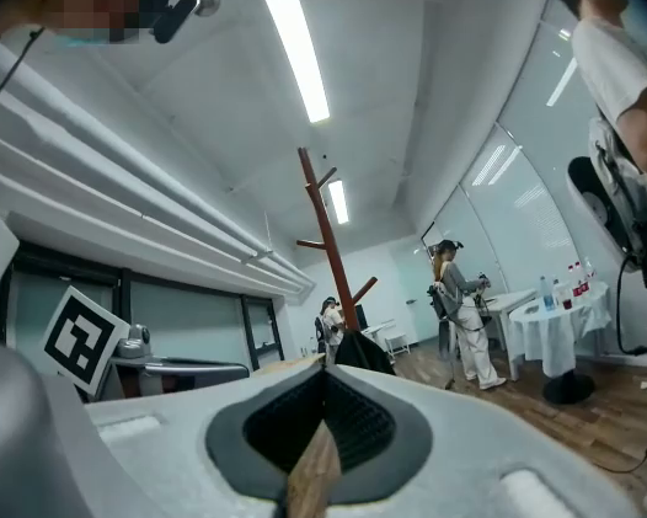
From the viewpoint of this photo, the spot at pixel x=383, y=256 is 464.6 cm away.
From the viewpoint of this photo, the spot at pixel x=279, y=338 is 362.2 cm away.
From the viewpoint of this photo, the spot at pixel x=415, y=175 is 364.8 cm away.
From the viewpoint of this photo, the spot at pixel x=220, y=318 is 238.3 cm away.
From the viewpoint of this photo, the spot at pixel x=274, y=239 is 405.3 cm away.
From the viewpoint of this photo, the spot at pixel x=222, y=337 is 228.2 cm away.
